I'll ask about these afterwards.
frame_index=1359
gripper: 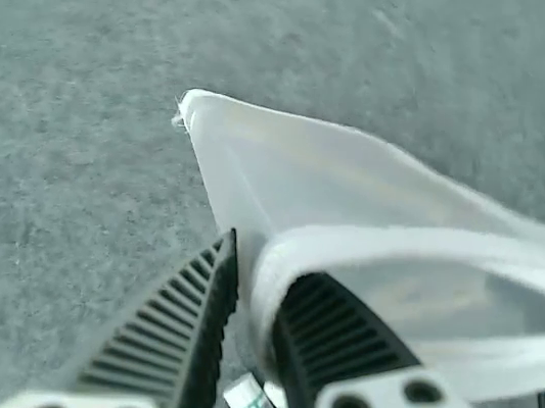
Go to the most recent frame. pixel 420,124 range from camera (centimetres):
31
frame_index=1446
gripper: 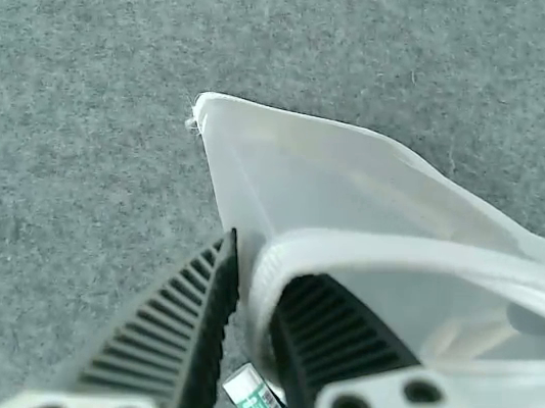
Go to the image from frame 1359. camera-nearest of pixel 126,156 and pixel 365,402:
pixel 365,402
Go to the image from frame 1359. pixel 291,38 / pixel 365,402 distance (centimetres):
28
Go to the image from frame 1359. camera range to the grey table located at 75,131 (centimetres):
29
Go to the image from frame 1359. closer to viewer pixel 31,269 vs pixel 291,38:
pixel 31,269
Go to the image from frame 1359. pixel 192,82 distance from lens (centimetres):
30
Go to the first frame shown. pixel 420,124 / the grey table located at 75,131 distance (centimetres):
22
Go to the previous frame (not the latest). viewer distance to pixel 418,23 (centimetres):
32
